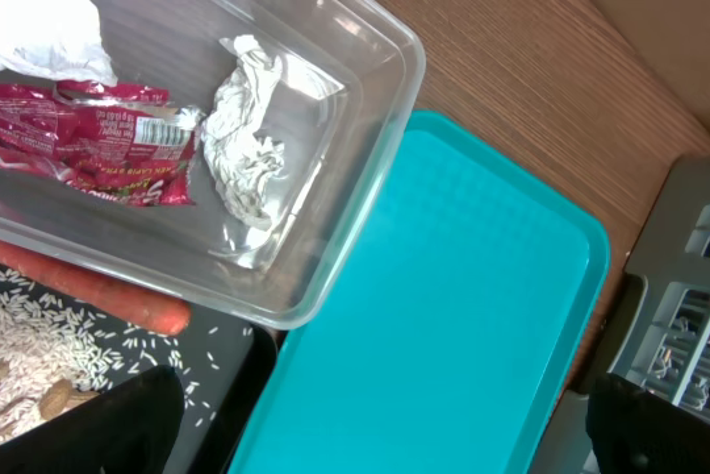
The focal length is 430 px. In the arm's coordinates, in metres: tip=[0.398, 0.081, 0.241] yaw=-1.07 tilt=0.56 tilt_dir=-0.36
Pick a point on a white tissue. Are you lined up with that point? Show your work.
White tissue: at (30, 37)
Where the gripper would land: (242, 252)
Gap right in the picture ≈ -0.111 m
Gap up in the picture ≈ 0.128 m
Picture right, in the arm's axes = (cos(yaw), sin(yaw)) = (cos(-1.07), sin(-1.07)) = (0.480, -0.877)
Picture up, in the arm's axes = (-sin(yaw), cos(yaw)) = (0.877, 0.480)
Move = gap right · picture right + gap up · picture up = -0.111 · (0.480, -0.877) + 0.128 · (0.877, 0.480) = (0.059, 0.159) m
Target = tip + move = (0.398, 0.081) + (0.059, 0.159) = (0.457, 0.240) m
Distance to move = √(0.059² + 0.159²) = 0.170 m
Lined up (within 0.02 m)? 0.170 ≥ 0.02, so no
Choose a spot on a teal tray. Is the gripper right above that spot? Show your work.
Teal tray: at (416, 382)
Where the gripper would land: (242, 252)
Gap right in the picture ≈ 0.150 m
Gap up in the picture ≈ -0.129 m
Picture right, in the arm's axes = (cos(yaw), sin(yaw)) = (cos(-1.07), sin(-1.07)) = (0.480, -0.877)
Picture up, in the arm's axes = (-sin(yaw), cos(yaw)) = (0.877, 0.480)
Move = gap right · picture right + gap up · picture up = 0.150 · (0.480, -0.877) + (-0.129) · (0.877, 0.480) = (-0.041, -0.193) m
Target = tip + move = (0.398, 0.081) + (-0.041, -0.193) = (0.357, -0.112) m
Distance to move = √((-0.041)² + (-0.193)²) = 0.197 m
Lined up (within 0.02 m)? 0.197 ≥ 0.02, so no
